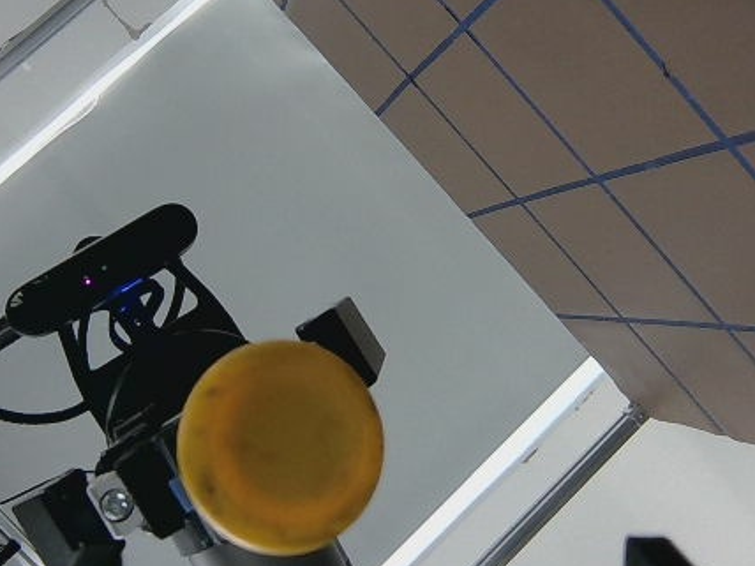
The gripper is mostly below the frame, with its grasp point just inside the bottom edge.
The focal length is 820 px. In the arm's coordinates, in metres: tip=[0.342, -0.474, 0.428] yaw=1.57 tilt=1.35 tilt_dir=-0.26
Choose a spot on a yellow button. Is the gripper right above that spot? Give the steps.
Yellow button: at (279, 424)
Going straight down, the gripper lands: right of the picture
Error right in the picture ~ -0.031 m
Error up in the picture ~ 0.014 m
Picture right, in the arm's axes = (cos(yaw), sin(yaw)) = (cos(1.57), sin(1.57)) = (0.001, 1.000)
Picture up, in the arm's axes = (-sin(yaw), cos(yaw)) = (-1.000, 0.001)
Move = error right * picture right + error up * picture up = -0.031 * (0.001, 1.000) + 0.014 * (-1.000, 0.001) = (-0.014, -0.031) m
Target = tip + move = (0.342, -0.474) + (-0.014, -0.031) = (0.328, -0.505) m
Distance to move = sqrt((-0.014)**2 + (-0.031)**2) = 0.034 m
Lined up (within 0.02 m)? 0.034 >= 0.02, so no
